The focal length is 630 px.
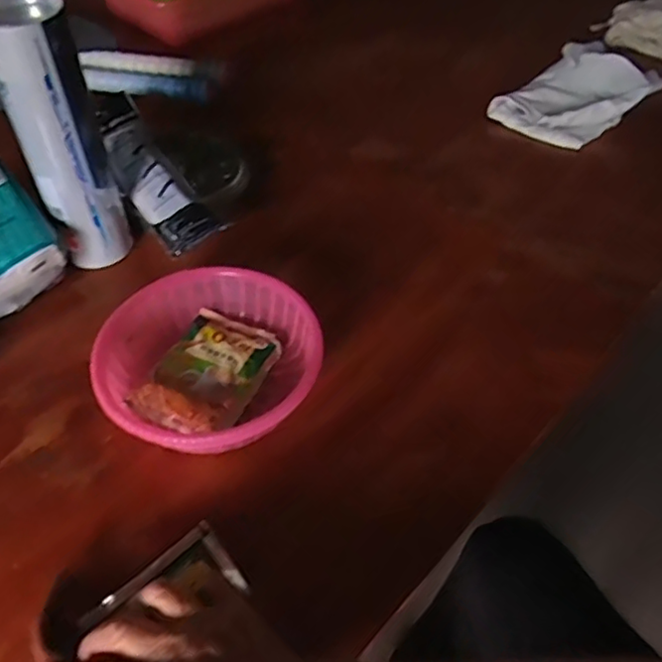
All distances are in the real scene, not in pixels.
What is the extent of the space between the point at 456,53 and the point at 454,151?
0.32 m

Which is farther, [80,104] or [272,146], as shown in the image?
[272,146]

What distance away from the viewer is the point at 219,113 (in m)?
0.76

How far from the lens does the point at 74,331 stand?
563 millimetres

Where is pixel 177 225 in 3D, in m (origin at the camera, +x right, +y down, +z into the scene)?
(-0.139, -0.096, 0.576)

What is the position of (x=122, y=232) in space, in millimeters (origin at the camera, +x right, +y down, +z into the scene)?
(-199, -94, 608)

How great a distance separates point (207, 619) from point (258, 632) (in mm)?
29

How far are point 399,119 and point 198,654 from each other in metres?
0.73

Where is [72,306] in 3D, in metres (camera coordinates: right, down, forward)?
(-0.234, -0.023, 0.580)

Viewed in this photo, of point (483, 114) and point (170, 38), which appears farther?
point (170, 38)

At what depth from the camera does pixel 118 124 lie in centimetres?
68.5

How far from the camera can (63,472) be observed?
1.544ft

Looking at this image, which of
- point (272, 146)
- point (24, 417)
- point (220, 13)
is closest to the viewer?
point (24, 417)

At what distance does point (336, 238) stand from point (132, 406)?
9.64 inches

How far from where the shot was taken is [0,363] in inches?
21.15

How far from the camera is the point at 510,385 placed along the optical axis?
55.8 cm

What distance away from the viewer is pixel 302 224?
0.62m

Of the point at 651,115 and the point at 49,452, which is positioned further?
the point at 651,115

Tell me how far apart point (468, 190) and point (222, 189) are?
0.26 metres

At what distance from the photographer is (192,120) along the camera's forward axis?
74.2 centimetres

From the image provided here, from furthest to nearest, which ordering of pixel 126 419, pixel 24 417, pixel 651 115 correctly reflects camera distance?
pixel 651 115 → pixel 24 417 → pixel 126 419

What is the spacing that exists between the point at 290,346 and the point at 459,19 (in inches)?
29.33

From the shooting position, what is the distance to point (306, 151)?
0.72 meters
